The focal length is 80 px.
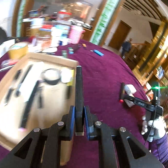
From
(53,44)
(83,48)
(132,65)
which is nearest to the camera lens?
(53,44)

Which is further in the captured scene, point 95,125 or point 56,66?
point 56,66

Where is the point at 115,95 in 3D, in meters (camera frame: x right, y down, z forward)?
(0.130, 0.045, 0.303)

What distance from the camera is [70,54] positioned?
40.3 centimetres

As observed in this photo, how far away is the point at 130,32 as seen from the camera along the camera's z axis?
12.009ft

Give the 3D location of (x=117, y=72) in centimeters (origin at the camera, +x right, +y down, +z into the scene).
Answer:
(20.4, -7.1, 45.7)

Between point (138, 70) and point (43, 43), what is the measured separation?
241.2 cm

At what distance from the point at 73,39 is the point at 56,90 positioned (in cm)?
44.7

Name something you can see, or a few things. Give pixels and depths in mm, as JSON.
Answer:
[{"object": "black marker", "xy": [79, 87], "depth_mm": 134}]

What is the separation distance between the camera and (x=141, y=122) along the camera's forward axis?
0.820ft

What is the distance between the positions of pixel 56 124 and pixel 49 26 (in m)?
0.39

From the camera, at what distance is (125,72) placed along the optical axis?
524mm

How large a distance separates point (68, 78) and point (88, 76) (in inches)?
4.35

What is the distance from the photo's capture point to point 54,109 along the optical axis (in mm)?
173

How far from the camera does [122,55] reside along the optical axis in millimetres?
2973

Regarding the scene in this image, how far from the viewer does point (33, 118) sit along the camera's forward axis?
13.8 cm

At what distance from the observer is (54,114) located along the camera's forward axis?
164mm

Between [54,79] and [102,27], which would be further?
[102,27]
